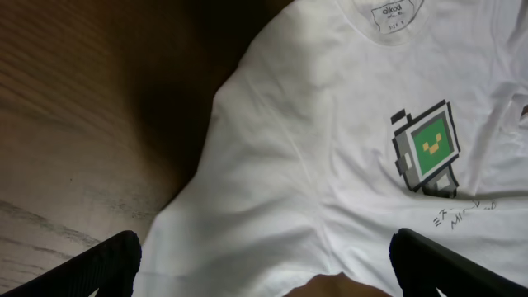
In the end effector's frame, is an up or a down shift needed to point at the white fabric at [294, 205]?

In the gripper's own frame, the vertical direction toward the white fabric at [294, 205] is down.

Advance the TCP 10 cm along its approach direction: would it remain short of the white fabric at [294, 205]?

Yes

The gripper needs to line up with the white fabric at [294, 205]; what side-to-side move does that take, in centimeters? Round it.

3 cm right to line up with the white fabric at [294, 205].

